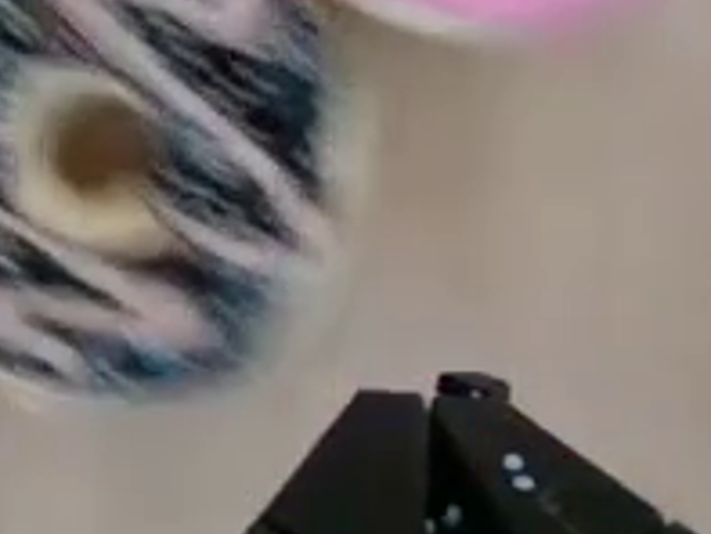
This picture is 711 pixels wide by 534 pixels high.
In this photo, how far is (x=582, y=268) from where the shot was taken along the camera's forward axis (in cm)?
20.7

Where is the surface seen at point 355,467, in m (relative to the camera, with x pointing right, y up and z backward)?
(0.000, -0.014, -0.085)

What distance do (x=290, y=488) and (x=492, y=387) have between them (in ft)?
0.435

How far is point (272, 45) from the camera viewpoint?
6.67 inches

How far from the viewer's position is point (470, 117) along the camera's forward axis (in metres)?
0.198

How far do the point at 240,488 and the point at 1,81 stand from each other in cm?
8.8

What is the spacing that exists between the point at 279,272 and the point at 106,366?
0.101ft

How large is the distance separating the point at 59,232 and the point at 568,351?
3.63 inches

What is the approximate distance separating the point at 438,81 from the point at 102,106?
0.189 ft

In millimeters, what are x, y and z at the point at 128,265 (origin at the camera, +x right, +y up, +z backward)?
(-35, 0, -177)

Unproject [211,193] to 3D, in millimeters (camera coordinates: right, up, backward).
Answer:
(-22, 11, -174)

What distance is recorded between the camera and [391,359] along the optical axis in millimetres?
210

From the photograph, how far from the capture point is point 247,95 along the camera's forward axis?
0.559 feet

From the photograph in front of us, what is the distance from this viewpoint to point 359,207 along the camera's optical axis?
20.2 centimetres

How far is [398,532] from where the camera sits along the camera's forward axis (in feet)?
0.244

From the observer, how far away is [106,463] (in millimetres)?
213

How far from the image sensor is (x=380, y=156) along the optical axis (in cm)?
20.0
